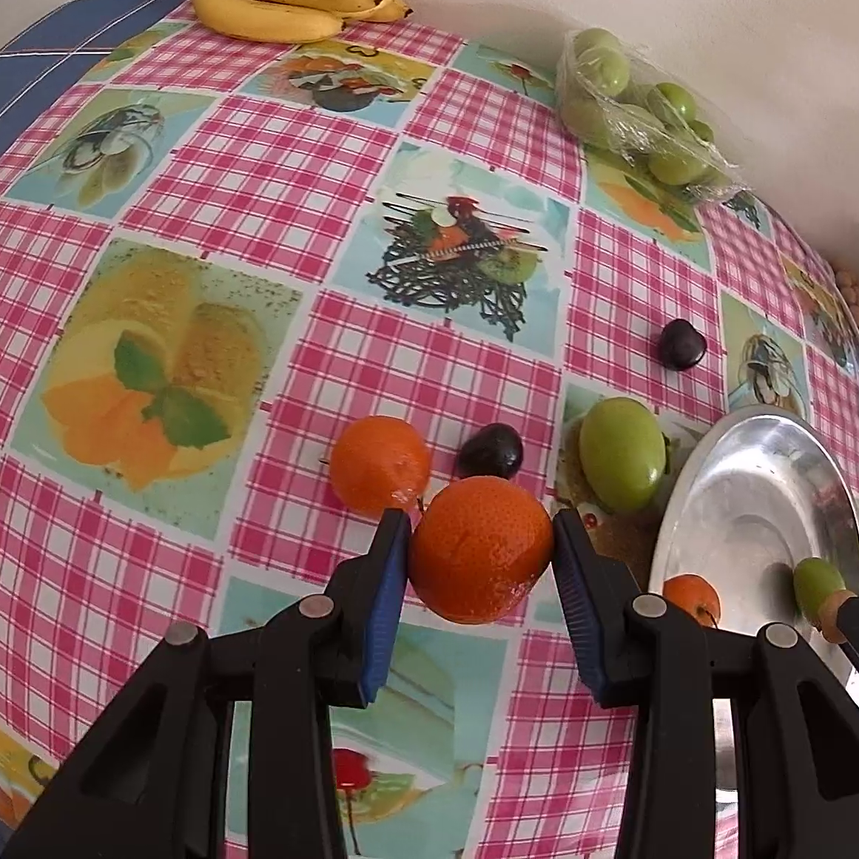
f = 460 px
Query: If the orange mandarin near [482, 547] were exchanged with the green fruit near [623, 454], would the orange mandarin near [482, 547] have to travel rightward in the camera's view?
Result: Yes.
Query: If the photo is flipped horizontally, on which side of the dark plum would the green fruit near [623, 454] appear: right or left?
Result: Left.
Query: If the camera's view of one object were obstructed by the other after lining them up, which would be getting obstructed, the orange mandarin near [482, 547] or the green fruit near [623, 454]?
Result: The green fruit.
